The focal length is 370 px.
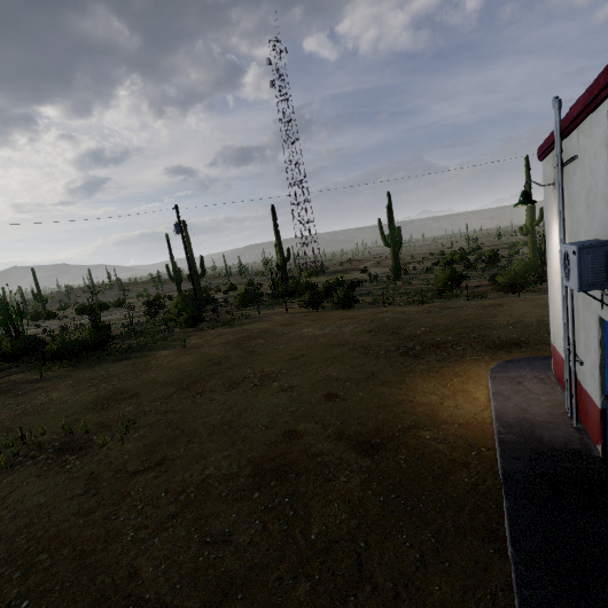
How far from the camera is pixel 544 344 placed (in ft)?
34.9

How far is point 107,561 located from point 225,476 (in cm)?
209

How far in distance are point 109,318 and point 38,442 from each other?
38.8m

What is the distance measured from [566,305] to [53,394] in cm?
1654

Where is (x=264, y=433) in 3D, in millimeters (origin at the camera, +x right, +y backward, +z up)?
(-874, -8029, -2879)

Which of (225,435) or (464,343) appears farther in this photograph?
(464,343)

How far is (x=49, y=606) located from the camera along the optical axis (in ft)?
14.2

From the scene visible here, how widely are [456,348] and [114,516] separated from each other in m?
10.1

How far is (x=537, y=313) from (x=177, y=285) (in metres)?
42.4

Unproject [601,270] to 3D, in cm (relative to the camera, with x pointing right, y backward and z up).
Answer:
(339, -411, 38)

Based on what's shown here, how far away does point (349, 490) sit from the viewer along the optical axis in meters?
5.51

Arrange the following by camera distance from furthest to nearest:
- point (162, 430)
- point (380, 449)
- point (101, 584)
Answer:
point (162, 430), point (380, 449), point (101, 584)

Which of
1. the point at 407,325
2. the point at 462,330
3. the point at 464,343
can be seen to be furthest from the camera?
the point at 407,325

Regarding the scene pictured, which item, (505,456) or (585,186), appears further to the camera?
(505,456)

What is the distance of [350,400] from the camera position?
889 cm

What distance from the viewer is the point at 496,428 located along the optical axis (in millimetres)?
6520

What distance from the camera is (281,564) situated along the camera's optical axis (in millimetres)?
4348

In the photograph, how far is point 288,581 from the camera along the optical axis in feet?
13.5

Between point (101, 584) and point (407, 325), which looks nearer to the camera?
point (101, 584)

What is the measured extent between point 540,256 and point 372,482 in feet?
129

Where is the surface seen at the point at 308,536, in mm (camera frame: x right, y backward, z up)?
(55, -4754, -3115)

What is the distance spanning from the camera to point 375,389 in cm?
932

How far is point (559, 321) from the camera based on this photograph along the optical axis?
24.2 feet
